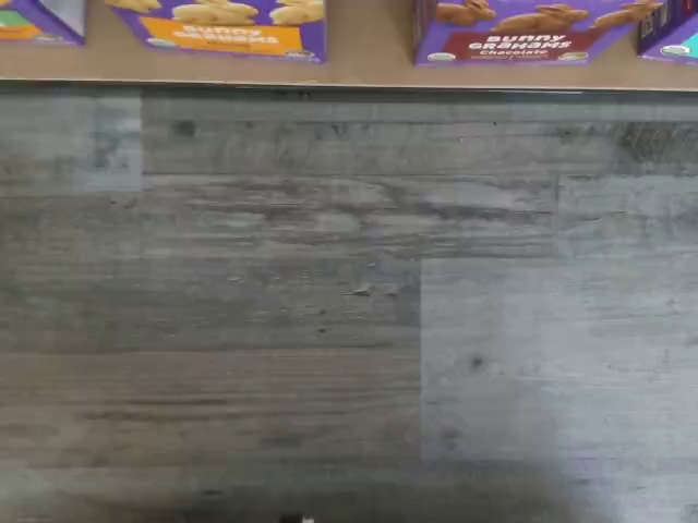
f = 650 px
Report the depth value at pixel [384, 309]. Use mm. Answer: 596 millimeters or so.
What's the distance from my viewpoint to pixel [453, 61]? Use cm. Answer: Estimated at 50.8 centimeters.
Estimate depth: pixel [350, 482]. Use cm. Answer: Estimated at 59.9 centimeters.
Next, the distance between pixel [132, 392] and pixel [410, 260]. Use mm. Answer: About 275 millimeters.
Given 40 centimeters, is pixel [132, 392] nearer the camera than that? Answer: nope
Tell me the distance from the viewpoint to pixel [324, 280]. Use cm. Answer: Somewhere near 59.3 centimeters.
